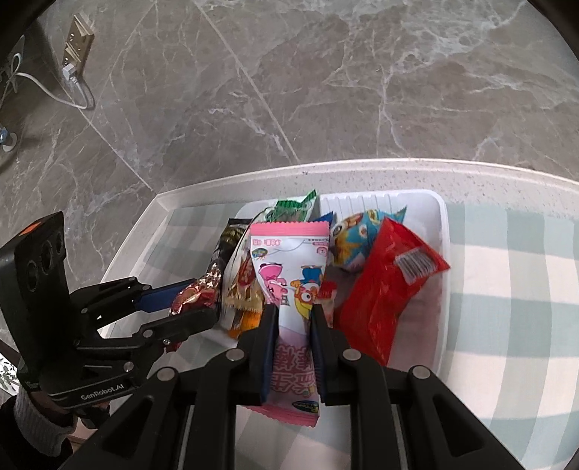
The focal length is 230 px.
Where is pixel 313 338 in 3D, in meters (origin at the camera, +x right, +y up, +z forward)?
(0.011, -0.046, 0.097)

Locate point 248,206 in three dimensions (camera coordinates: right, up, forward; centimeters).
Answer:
(-6.0, 4.3, 33.8)

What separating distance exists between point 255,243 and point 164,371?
0.287 ft

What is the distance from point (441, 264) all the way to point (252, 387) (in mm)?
142

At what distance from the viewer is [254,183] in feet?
1.105

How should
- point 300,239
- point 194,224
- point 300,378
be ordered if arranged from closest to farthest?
point 300,378 < point 300,239 < point 194,224

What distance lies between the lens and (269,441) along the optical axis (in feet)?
0.488

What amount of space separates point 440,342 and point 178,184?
1.735 feet

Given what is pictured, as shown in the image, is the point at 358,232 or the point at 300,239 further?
the point at 358,232

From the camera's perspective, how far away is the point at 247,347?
8.1 cm

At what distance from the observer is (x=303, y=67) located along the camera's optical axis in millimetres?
176

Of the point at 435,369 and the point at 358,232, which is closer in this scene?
the point at 435,369

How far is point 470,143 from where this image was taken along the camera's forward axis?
15.7 cm

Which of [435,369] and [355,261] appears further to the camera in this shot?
[355,261]

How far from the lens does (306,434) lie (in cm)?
14.3

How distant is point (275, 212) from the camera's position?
0.266 meters

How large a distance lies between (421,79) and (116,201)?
0.644 metres

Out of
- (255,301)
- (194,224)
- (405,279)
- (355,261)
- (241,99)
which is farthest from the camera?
(194,224)

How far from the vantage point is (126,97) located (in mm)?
273

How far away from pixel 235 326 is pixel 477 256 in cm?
25.5

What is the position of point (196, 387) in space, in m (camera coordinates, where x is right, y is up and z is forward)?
(-0.033, -0.052, 0.062)

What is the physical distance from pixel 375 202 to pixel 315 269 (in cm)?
15.5

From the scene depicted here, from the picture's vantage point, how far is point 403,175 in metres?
0.216
